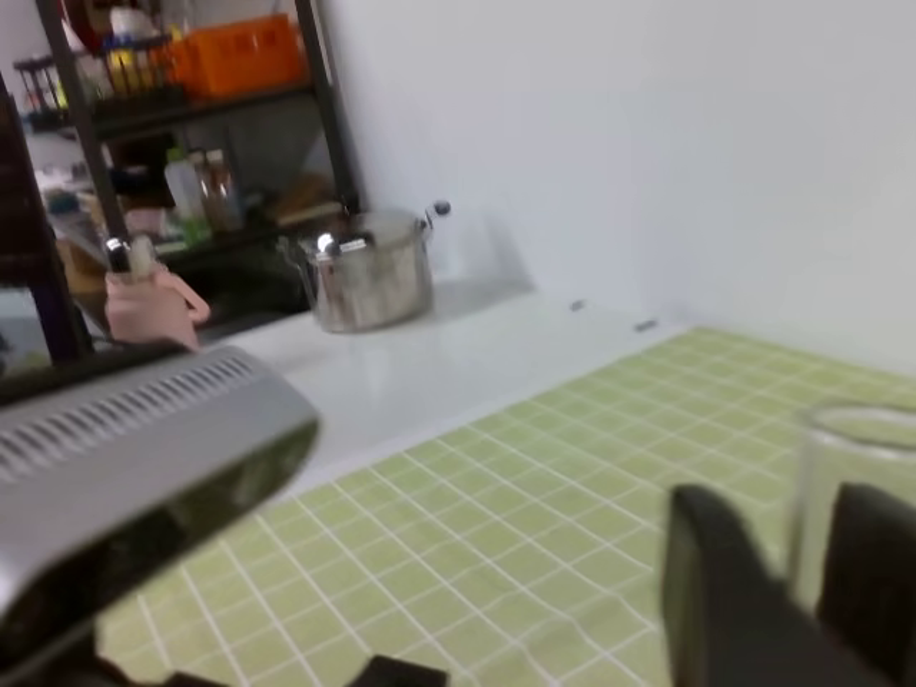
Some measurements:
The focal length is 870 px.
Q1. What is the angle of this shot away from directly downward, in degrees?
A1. 72

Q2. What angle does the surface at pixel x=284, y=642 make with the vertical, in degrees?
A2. 87

